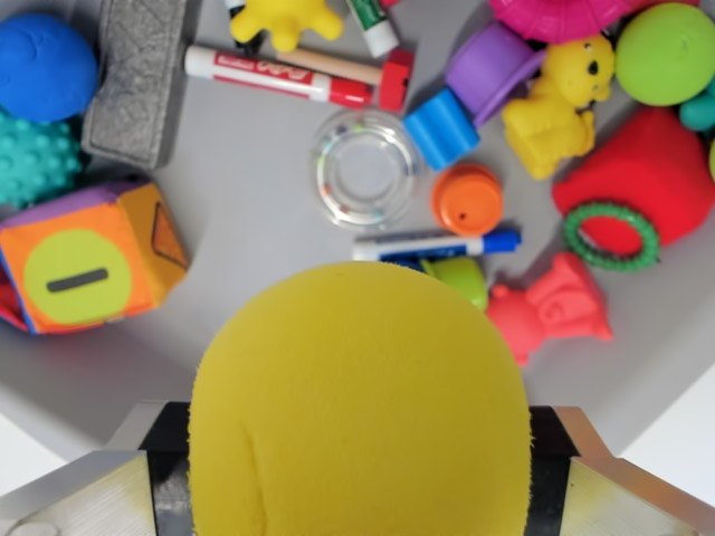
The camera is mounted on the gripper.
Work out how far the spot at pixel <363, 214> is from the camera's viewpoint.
Approx. 41.3 centimetres.

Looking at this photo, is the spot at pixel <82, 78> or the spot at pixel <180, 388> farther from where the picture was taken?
The spot at pixel <180, 388>.

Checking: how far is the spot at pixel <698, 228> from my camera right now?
Approx. 39.1 centimetres.

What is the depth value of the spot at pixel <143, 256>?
Approx. 35.4 centimetres.

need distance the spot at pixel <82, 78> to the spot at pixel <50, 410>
Approx. 20.1 centimetres.

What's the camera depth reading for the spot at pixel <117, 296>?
Approx. 35.7 centimetres.

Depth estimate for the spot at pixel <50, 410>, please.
Approx. 34.9 centimetres.

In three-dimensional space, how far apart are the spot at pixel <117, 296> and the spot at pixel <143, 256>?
Approx. 3.1 centimetres.

